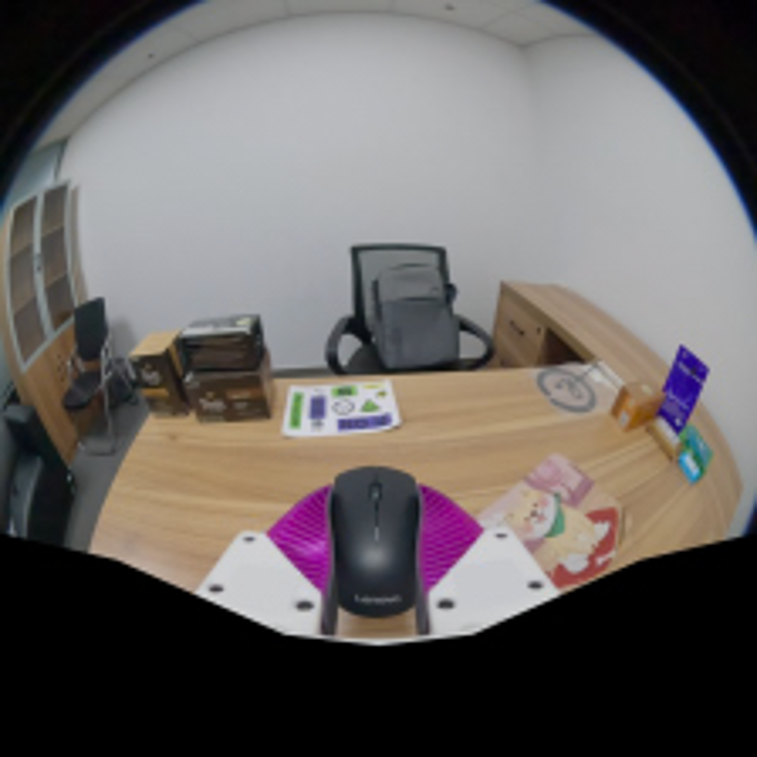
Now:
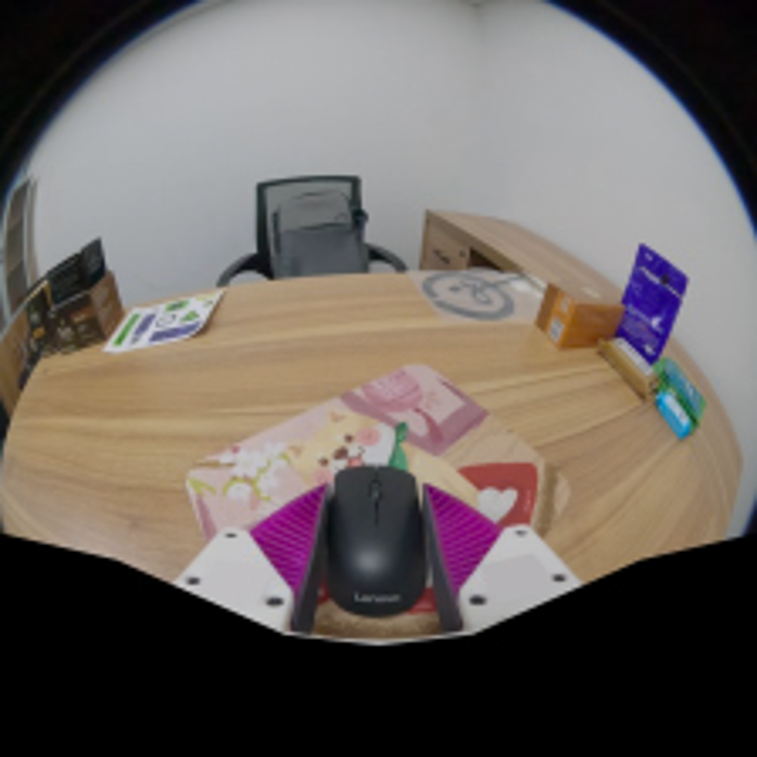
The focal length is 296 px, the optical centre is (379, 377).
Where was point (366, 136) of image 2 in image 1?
[442, 201]
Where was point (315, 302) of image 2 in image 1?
[474, 401]
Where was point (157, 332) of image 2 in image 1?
[342, 420]
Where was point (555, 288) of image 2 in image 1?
[626, 391]
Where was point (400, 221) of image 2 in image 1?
[470, 285]
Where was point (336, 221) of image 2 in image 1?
[431, 294]
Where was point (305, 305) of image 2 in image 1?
[469, 404]
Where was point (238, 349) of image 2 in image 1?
[439, 444]
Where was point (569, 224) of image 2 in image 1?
[620, 295]
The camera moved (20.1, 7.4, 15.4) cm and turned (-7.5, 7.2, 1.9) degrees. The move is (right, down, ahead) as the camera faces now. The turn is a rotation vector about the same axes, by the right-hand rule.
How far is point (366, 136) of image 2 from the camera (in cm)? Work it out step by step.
Same point in image 1: (442, 201)
Lens distortion: too large to triangulate
Estimated depth ≈ 110.2 cm
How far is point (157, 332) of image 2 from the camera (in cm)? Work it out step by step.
Same point in image 1: (342, 420)
Lens distortion: too large to triangulate
Estimated depth ≈ 33.3 cm
